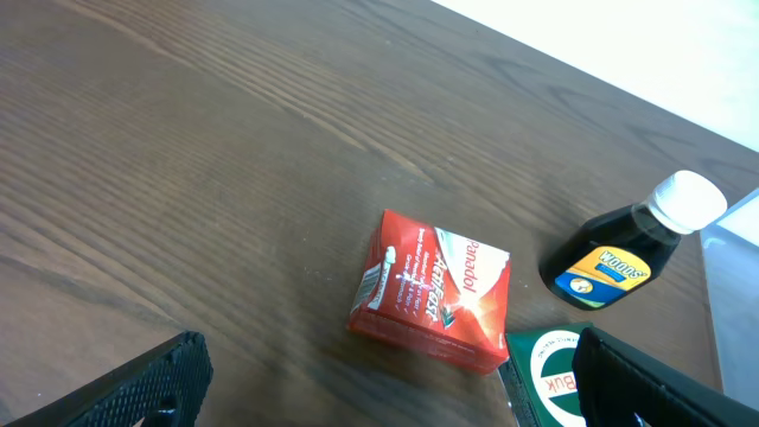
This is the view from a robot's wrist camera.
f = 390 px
Looking down the gripper's axis, the fingertips are behind the small dark bottle by 12.8 cm.
Looking down the gripper's axis, the fingertips are behind the red box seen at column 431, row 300 by 9.5 cm.
To center on the small dark bottle, the arm must translate right.
Relative to my fingers, the red box is on my right.
